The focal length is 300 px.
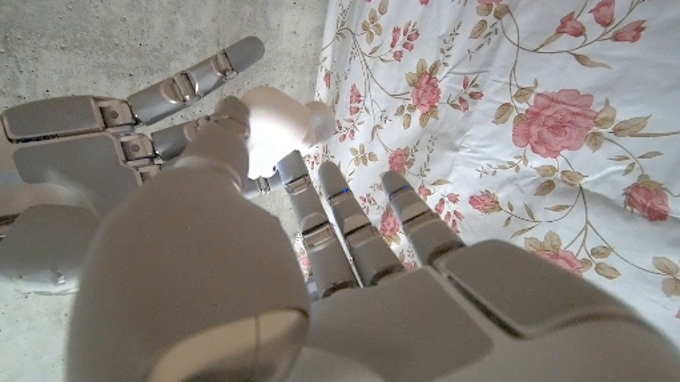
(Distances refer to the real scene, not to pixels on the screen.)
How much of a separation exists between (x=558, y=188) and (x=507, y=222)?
0.074 meters

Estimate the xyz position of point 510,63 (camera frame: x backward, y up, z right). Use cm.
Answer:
(-45.0, 15.6, 22.5)

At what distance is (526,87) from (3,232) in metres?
0.538

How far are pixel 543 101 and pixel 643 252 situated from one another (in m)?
0.194

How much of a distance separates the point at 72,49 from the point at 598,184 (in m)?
0.805

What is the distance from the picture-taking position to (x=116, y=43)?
0.513m

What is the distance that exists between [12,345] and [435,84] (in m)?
1.052

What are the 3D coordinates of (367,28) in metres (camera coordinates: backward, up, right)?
(-0.596, 0.280, 0.047)

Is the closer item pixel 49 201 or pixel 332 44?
pixel 49 201

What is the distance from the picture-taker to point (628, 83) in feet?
1.235

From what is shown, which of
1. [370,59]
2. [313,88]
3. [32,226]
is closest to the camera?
[32,226]

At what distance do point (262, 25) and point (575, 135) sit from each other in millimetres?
619

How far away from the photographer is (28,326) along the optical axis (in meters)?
0.588

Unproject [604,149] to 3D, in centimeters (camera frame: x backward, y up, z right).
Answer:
(-39.7, 4.2, 30.4)

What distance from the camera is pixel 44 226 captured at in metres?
0.132

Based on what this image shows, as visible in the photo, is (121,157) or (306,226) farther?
(121,157)

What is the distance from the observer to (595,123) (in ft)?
1.311

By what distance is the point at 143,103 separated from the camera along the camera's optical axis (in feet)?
0.610

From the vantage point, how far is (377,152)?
65.4 cm

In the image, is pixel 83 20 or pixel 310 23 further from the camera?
pixel 310 23

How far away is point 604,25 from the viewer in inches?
15.07

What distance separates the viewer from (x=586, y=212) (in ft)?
1.359

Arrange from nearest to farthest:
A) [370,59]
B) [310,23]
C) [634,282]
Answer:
[634,282] → [370,59] → [310,23]
